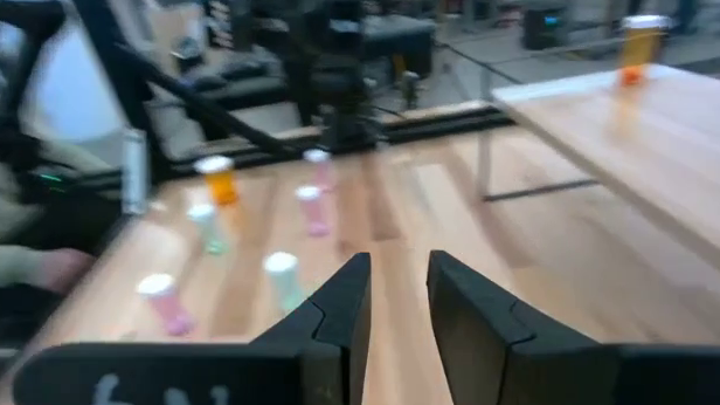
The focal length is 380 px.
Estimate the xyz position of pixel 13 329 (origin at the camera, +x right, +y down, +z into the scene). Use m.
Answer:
(-0.802, 0.293, 0.878)

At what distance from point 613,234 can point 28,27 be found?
2.983 feet

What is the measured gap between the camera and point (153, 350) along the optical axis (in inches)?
1.38

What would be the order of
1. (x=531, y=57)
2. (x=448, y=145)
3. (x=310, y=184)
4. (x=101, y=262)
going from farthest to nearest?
(x=531, y=57), (x=448, y=145), (x=310, y=184), (x=101, y=262)

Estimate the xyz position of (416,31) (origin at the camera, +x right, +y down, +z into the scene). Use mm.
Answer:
(156, -470, 1028)

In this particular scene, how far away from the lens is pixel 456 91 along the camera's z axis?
3732mm

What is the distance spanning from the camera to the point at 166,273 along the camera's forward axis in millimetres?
468

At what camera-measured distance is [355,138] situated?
27.85 inches

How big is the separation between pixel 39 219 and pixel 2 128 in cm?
24.2

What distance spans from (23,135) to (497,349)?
0.872m

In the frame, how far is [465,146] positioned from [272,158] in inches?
14.01

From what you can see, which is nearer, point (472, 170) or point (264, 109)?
point (472, 170)

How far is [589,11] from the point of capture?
432.1cm

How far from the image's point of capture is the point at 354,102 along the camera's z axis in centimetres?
66.6

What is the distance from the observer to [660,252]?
38.0 centimetres

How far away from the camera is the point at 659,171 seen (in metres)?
0.238

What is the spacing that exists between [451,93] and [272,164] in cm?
333.6

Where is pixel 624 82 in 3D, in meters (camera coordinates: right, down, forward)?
(0.277, -0.125, 0.386)

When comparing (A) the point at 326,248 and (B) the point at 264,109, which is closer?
(A) the point at 326,248

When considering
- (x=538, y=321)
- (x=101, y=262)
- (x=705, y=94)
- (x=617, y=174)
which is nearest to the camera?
(x=538, y=321)

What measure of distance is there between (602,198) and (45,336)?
0.665 meters

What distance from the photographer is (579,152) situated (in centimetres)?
27.7

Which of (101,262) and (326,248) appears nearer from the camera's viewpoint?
(326,248)
